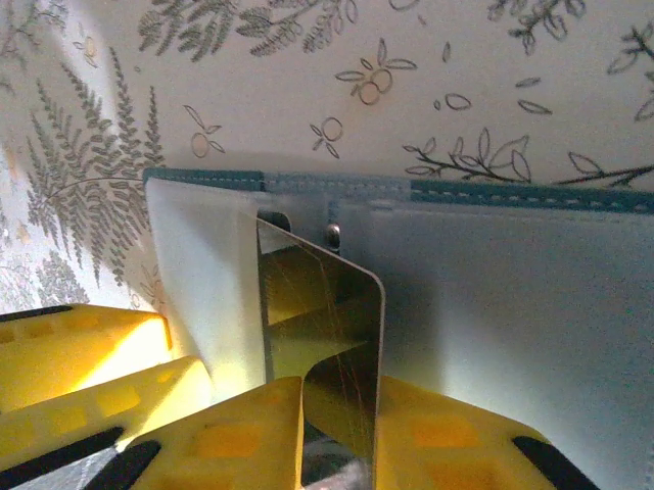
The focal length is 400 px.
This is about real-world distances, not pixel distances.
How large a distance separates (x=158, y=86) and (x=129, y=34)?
24 millimetres

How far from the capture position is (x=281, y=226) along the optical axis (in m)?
0.105

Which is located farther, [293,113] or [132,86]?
[132,86]

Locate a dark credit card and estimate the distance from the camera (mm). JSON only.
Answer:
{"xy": [317, 306], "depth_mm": 97}

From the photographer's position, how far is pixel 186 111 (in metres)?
0.128

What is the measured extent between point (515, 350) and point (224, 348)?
0.293ft

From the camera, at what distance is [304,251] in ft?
0.316

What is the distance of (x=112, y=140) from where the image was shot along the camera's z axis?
0.159 metres

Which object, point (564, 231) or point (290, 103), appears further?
point (290, 103)

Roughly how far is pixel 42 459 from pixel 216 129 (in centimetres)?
9.5

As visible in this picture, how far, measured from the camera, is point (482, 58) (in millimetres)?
74

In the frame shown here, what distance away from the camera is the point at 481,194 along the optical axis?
79mm

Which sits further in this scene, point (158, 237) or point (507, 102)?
point (158, 237)

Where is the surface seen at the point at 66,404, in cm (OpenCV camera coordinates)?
(-6.9, 4.2, 10.3)

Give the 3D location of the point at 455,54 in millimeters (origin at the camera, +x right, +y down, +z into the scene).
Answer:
(24, -37, 77)

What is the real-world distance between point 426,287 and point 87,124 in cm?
16.0

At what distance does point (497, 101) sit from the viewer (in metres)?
0.074

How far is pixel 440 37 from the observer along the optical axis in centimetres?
7.8
